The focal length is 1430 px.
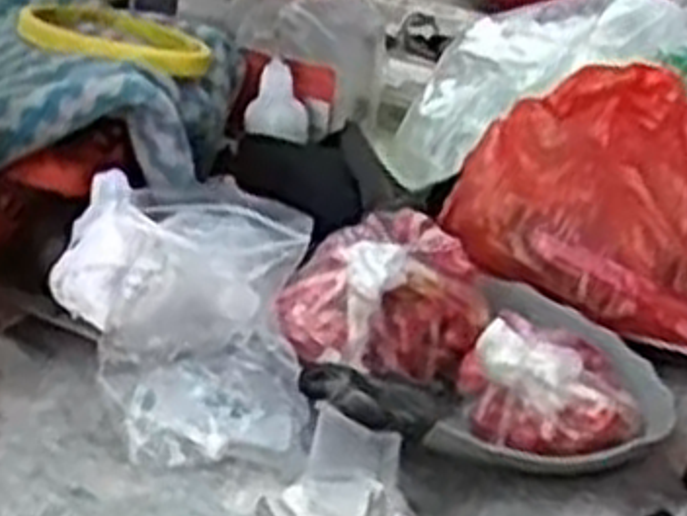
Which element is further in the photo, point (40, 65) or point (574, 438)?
point (40, 65)

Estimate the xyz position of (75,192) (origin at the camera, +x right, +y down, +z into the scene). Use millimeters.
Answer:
(-116, -28, 609)

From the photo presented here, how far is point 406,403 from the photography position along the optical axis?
49.9 cm

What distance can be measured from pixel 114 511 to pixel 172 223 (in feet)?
0.418

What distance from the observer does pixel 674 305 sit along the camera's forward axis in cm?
62.0

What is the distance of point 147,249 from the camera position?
1.822 feet

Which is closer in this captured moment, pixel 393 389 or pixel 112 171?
pixel 393 389

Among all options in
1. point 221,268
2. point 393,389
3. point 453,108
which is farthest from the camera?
point 453,108

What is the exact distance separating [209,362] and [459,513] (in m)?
0.109

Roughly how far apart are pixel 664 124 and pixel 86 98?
240 mm

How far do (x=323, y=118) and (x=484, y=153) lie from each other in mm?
117

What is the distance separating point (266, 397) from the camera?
0.548 metres

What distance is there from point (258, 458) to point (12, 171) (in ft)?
0.541

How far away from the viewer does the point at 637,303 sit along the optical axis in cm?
62.3

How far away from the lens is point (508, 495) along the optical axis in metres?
0.543

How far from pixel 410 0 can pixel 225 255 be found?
2.053 ft

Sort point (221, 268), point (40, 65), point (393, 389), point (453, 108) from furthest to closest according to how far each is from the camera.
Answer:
point (453, 108) → point (40, 65) → point (221, 268) → point (393, 389)

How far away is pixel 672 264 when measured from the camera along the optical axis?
2.027 feet

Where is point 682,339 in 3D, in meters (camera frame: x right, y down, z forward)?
(0.139, 0.033, 0.620)

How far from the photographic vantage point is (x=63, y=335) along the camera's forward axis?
590 millimetres

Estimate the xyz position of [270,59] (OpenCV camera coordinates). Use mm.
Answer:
(-37, -100, 720)

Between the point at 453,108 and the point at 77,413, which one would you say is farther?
the point at 453,108

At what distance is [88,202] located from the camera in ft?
1.967
